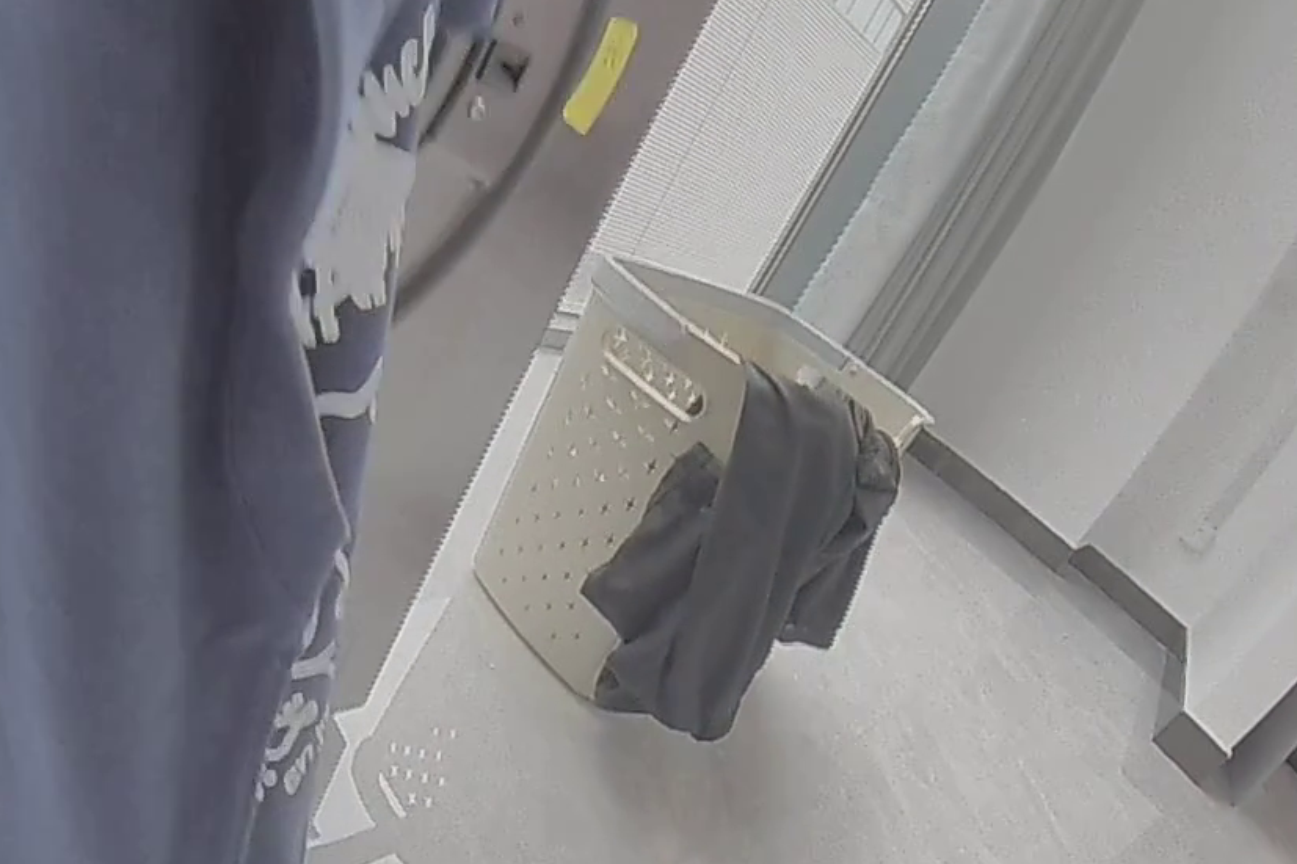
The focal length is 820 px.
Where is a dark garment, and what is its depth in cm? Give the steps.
Position in the image: (745, 557)
Endpoints: (636, 710), (858, 406)
Apparent size = √((858 - 636)² + (710 - 406)²) = 376 px
True size ≈ 29.6 cm
Distance from the camera = focal length × true size / apparent size = 820 × 29.6 / 376 = 64.6 cm
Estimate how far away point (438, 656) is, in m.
0.720
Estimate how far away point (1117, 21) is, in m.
1.661
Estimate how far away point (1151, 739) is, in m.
1.428
